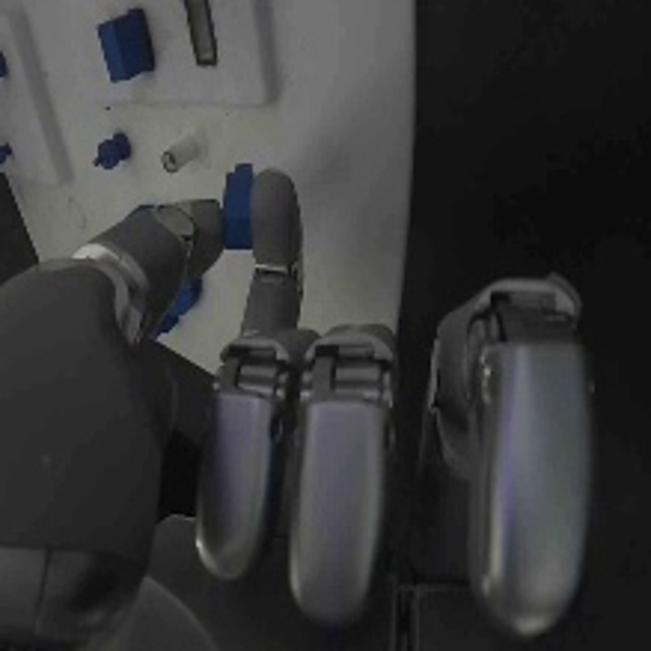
Range to point [411, 28]? (Unit: inches)
Answer:
4.4 inches.
Range to point [54, 188]? (Unit: inches)
Answer:
10.5 inches.
Range to point [286, 66]? (Unit: inches)
Answer:
5.3 inches.
Range to point [179, 114]? (Unit: inches)
Answer:
6.7 inches.
